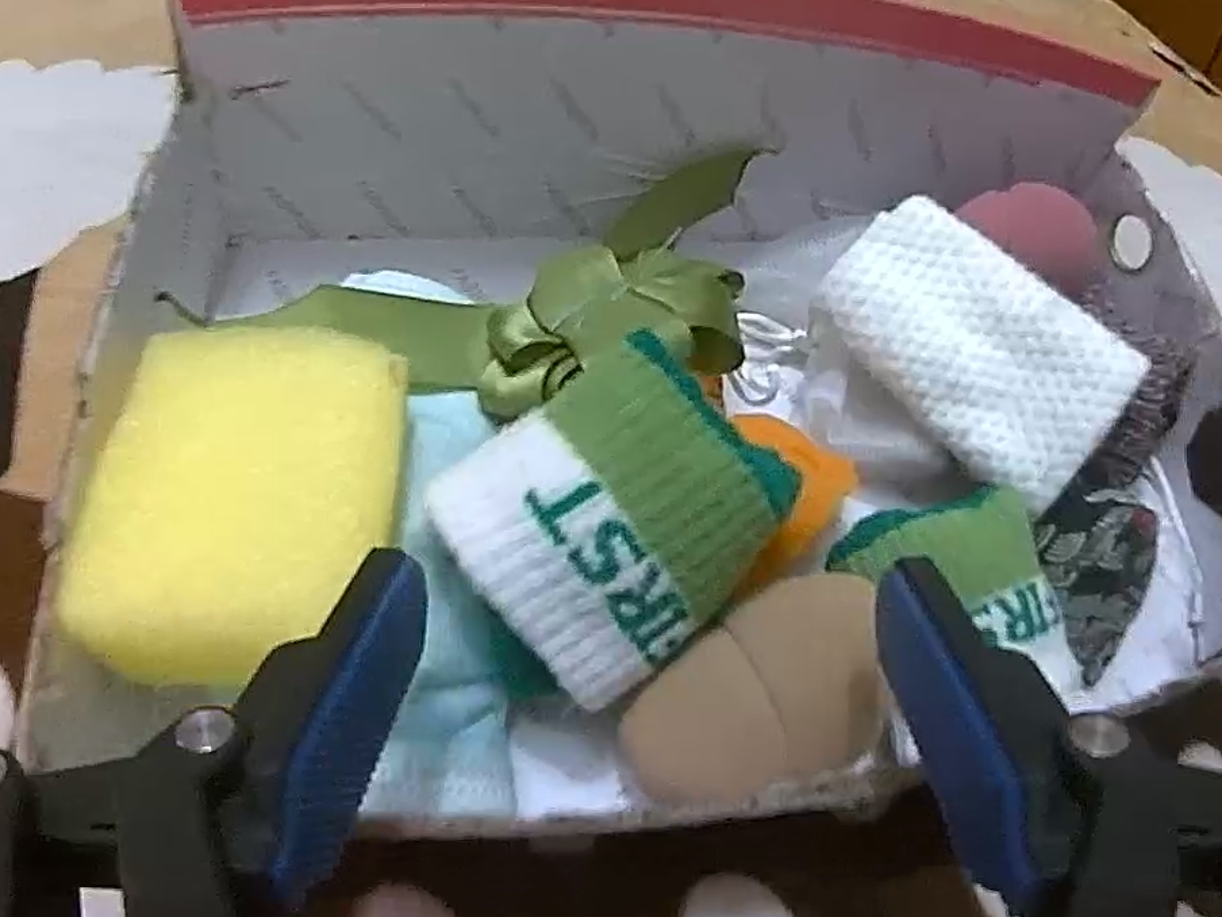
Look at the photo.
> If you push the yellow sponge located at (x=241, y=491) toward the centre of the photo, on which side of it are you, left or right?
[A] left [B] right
[A]
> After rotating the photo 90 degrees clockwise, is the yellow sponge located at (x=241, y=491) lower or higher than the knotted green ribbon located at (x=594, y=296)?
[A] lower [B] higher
[B]
